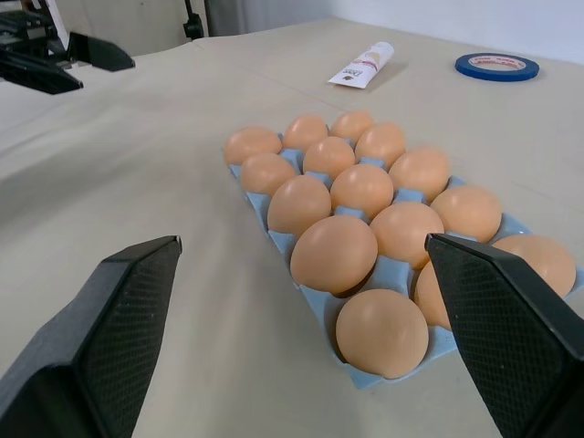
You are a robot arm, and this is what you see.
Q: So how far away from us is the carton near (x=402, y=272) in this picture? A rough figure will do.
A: 19 cm.
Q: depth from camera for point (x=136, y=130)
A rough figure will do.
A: 43 cm.
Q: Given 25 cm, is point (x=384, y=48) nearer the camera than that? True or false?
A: False.
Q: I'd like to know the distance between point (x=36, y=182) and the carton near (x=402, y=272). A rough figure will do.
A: 35 cm.
